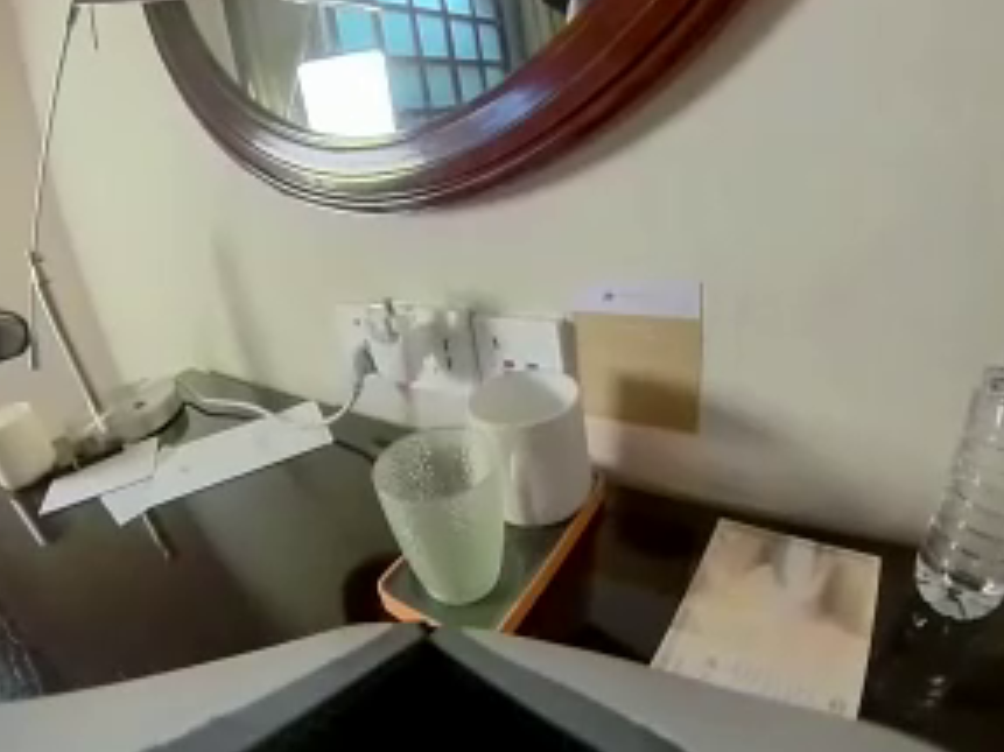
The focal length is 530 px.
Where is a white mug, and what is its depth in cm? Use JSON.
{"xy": [529, 438], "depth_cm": 33.8}
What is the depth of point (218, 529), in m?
0.467
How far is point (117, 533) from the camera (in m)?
0.482
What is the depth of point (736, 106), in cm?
28.0
